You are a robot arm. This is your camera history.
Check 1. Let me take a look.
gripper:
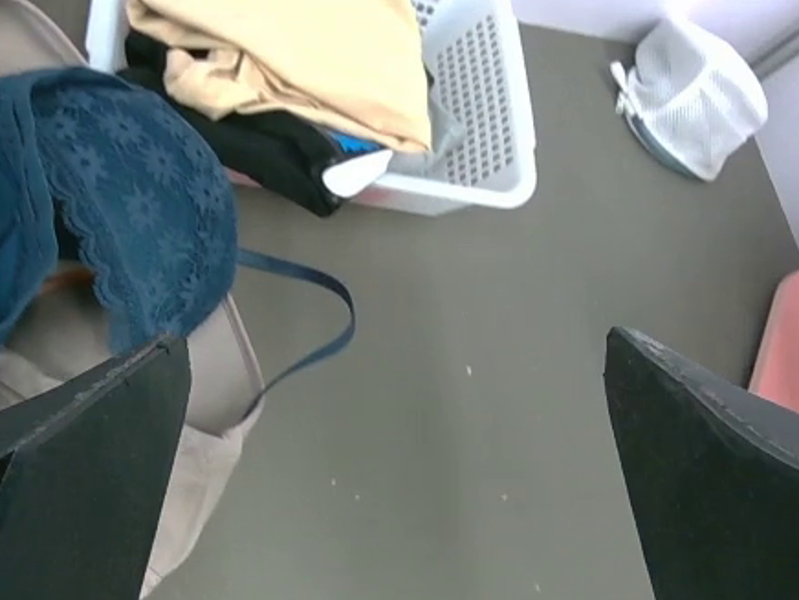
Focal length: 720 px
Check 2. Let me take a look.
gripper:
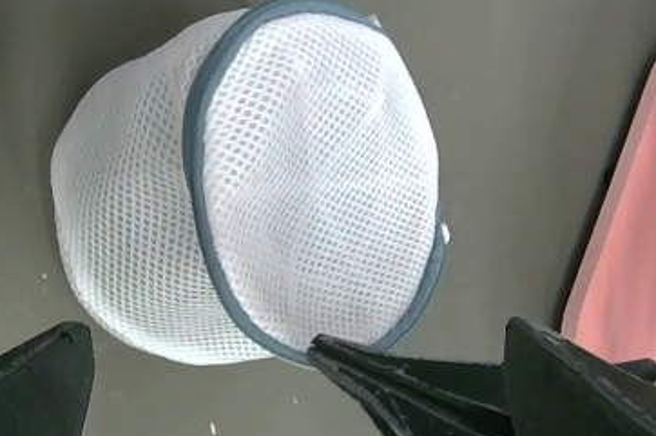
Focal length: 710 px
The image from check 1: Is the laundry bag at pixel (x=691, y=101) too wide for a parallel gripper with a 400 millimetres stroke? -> No
